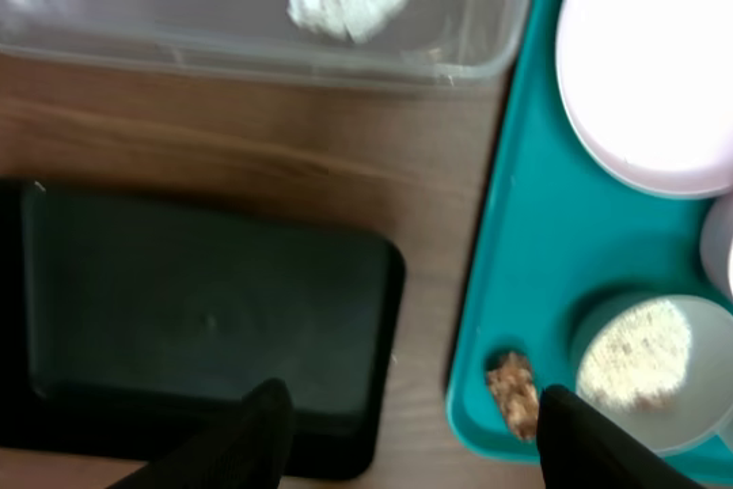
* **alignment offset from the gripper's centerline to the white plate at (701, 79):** Right 19.0 centimeters; up 4.4 centimeters.
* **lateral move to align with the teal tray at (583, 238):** Right 12.1 centimeters.
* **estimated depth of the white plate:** 29.1 centimeters.
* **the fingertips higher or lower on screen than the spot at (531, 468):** Higher.
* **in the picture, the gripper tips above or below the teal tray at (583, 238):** Below.
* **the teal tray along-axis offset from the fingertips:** 21.8 centimeters.
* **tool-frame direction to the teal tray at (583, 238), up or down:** Down.
